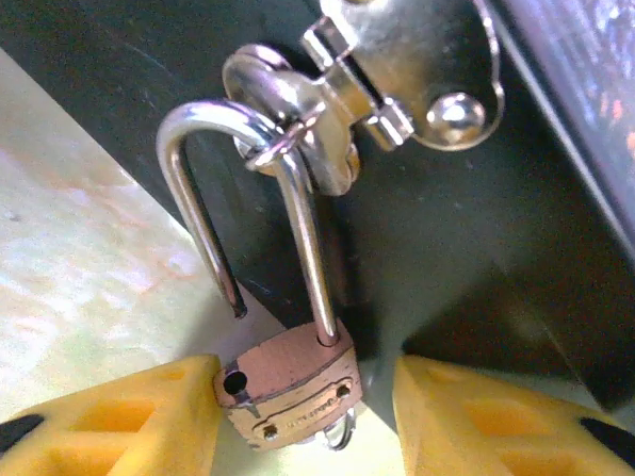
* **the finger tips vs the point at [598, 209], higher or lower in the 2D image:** lower
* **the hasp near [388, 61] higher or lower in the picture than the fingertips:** higher
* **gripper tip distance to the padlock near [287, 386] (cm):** 1.4
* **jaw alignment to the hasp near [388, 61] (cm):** right 0.9, up 6.5
